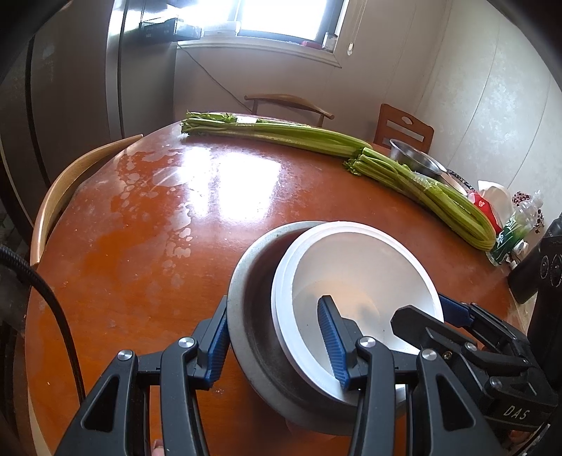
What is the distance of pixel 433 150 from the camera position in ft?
3.245

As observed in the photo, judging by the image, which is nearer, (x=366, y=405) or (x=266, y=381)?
(x=366, y=405)

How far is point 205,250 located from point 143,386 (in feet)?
0.518

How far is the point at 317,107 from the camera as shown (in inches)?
39.19

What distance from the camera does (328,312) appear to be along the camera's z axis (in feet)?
0.338

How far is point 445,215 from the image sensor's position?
1.152ft

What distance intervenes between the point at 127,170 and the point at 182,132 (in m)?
0.154

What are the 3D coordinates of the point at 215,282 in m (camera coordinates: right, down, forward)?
(-0.057, 0.034, 0.188)

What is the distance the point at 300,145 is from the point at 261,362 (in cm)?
41.8

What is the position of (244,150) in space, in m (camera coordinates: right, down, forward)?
(-0.064, -0.176, 0.370)

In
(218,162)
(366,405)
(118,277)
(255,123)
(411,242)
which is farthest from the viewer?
(255,123)

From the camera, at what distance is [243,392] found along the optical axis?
13.1 cm

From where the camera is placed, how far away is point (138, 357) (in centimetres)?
6.7

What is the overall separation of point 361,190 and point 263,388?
0.359 metres

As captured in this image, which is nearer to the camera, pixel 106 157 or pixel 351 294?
pixel 351 294

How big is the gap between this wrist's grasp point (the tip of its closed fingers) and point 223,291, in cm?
7.3

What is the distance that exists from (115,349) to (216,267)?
4.91 inches

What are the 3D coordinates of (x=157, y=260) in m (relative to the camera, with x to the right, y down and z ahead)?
(-0.119, 0.015, 0.187)

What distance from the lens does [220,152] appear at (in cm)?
34.9

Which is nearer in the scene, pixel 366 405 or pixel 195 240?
pixel 366 405

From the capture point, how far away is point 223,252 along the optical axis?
0.698 feet

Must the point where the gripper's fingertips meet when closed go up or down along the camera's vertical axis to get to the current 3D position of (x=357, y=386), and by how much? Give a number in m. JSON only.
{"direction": "down", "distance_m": 0.019}

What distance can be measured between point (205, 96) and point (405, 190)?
1138mm

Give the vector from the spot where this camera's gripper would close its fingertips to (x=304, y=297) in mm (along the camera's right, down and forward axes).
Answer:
(17, 0, 8)

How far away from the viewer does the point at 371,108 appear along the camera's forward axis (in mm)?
1075

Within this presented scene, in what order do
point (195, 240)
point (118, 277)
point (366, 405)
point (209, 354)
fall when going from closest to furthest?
point (366, 405), point (209, 354), point (118, 277), point (195, 240)

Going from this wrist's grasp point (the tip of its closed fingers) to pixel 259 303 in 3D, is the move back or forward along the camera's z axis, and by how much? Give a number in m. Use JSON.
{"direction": "back", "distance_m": 0.024}
